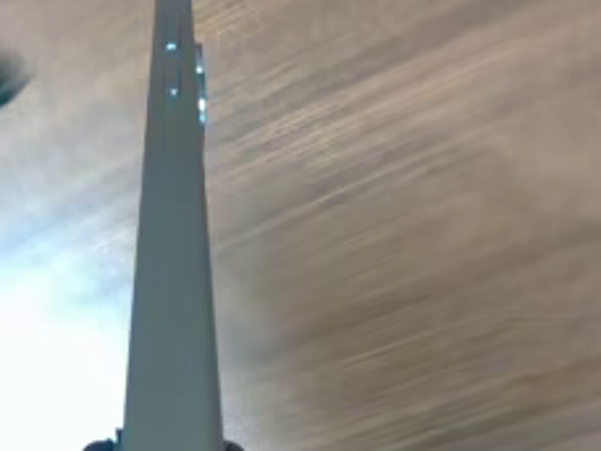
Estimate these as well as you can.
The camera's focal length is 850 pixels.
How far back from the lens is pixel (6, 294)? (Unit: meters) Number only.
0.424
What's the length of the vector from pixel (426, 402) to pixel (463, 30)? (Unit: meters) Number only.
0.161
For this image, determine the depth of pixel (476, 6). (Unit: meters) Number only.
0.386
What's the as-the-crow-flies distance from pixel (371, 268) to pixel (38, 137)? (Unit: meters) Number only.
0.190
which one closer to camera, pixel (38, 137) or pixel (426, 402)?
pixel (426, 402)
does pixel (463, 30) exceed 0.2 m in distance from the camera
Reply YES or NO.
YES
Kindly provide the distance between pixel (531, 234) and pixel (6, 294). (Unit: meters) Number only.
0.252
